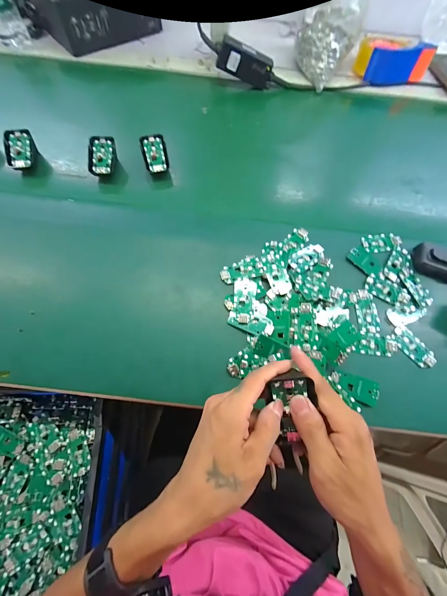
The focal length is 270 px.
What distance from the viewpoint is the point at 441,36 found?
67.3 cm

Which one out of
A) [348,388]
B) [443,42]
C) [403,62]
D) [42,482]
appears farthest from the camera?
[443,42]

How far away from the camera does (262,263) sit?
0.409 m

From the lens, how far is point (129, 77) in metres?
0.620

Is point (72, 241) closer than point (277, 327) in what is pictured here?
No

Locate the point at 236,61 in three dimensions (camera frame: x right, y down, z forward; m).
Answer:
(0.026, -0.492, 0.558)

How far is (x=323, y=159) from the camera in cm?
85.7

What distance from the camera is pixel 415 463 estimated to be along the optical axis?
2.915ft

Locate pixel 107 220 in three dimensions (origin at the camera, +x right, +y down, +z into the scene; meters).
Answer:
(-0.199, -0.132, 0.460)

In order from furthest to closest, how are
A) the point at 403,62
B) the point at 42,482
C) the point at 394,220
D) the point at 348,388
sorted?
the point at 403,62 > the point at 394,220 > the point at 42,482 > the point at 348,388

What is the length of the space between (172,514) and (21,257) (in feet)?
1.334

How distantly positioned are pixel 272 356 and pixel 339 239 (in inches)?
9.36

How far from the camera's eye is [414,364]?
0.379 metres

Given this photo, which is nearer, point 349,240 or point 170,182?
point 349,240

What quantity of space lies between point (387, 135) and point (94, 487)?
1050 millimetres

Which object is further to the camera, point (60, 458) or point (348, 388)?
point (60, 458)

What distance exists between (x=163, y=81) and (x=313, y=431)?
76.7cm

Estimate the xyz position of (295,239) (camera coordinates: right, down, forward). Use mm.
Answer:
(118, -96, 439)

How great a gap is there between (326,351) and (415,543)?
1021mm

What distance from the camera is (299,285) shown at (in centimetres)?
39.1

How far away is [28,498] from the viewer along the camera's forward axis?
1.309ft

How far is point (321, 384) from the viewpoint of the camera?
9.54 inches

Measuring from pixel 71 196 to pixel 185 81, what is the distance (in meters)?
0.410
